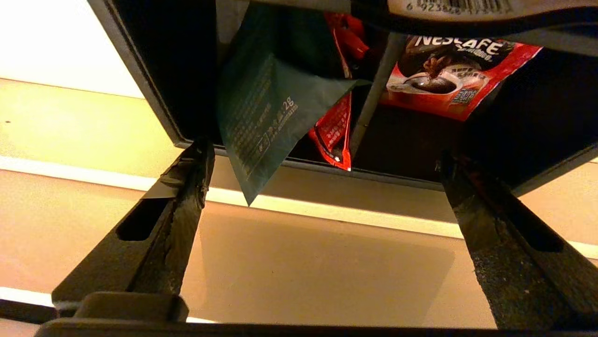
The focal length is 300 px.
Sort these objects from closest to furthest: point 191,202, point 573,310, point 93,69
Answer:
point 573,310 → point 191,202 → point 93,69

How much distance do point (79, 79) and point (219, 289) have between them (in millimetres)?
172

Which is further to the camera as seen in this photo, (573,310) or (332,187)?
(332,187)

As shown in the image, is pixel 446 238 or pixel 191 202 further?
pixel 446 238

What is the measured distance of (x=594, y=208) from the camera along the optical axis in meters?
0.174

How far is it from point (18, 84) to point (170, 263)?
0.716 feet

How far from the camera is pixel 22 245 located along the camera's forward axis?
14.3cm

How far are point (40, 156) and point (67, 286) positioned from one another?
149mm

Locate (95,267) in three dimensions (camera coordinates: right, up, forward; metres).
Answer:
(-0.046, -0.023, 0.067)

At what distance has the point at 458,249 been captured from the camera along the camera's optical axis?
0.545 ft

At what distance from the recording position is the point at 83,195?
0.165m

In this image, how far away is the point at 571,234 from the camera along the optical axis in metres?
0.162

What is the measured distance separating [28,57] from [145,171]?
4.55 inches

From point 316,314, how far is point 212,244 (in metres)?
0.063

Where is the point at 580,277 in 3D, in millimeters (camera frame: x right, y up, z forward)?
(67, -26, 69)

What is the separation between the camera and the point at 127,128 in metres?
0.190

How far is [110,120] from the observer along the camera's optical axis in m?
0.193

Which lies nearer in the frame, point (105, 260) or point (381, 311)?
point (105, 260)

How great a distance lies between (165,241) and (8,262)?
0.384ft

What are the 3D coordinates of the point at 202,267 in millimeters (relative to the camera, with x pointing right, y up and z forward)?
(-47, -50, 146)

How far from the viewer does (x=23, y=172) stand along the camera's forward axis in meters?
0.169

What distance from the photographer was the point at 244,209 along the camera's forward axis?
0.554 feet

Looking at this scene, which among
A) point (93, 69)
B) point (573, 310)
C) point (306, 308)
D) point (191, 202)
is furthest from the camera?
point (93, 69)
